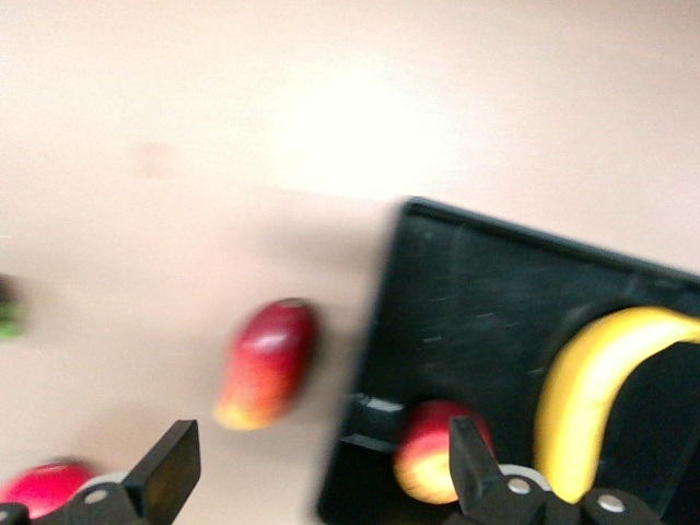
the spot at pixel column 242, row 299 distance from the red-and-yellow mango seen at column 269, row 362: 3.0in
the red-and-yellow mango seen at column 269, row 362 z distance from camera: 12.8in
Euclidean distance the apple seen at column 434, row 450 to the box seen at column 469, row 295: 5.0in
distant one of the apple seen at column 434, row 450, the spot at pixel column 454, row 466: The apple seen at column 434, row 450
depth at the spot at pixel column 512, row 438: 15.0in
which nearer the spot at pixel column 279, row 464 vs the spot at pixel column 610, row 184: The spot at pixel column 610, row 184
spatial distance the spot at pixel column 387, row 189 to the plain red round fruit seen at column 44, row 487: 15.9in
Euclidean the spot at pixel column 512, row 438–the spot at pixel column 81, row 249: 16.7in
